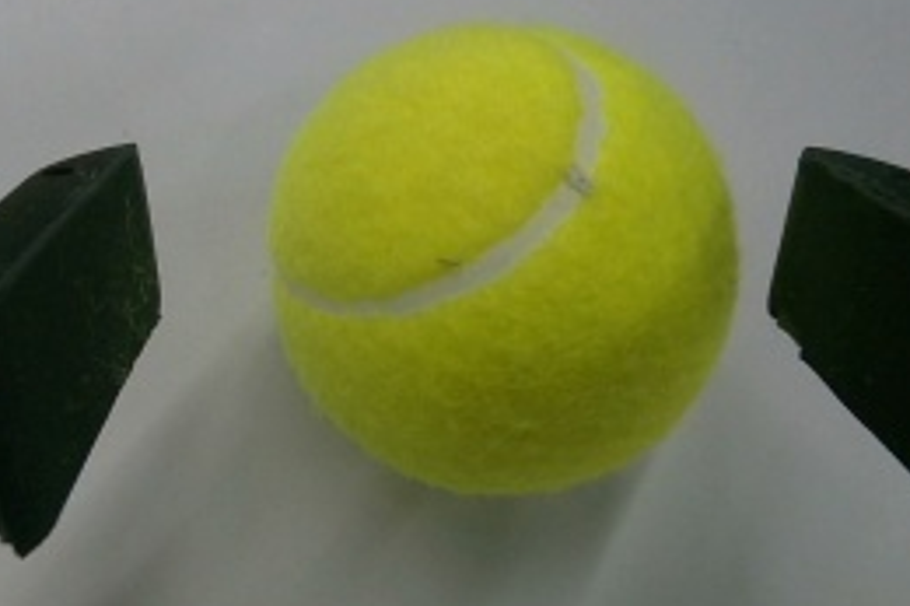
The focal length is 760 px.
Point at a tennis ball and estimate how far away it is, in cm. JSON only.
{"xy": [505, 229], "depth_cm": 8.1}
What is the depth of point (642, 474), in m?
0.133
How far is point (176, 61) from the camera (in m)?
0.163
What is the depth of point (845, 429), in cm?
14.4
